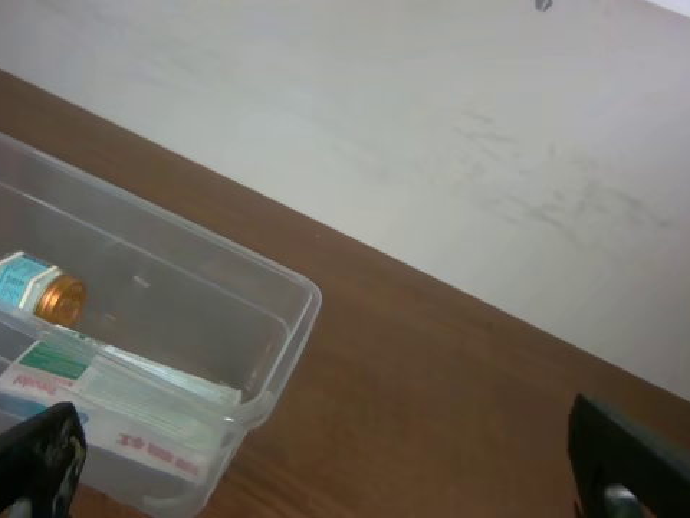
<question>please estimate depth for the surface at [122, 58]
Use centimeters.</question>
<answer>Roughly 61.3 centimeters.</answer>
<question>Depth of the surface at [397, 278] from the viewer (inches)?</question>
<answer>Roughly 23.4 inches.</answer>
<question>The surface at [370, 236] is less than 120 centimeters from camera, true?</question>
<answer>Yes.</answer>
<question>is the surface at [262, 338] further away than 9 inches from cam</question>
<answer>Yes.</answer>
